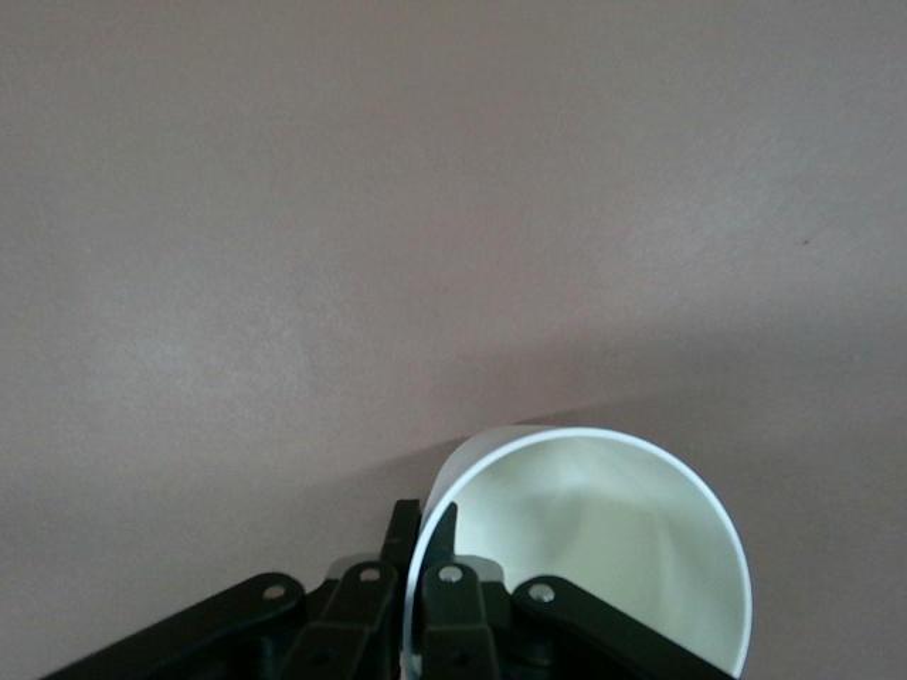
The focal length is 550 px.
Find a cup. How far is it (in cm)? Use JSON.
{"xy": [590, 506], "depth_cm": 18.7}
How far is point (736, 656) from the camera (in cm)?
12.9
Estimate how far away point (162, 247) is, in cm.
21.6
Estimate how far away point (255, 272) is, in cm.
21.5
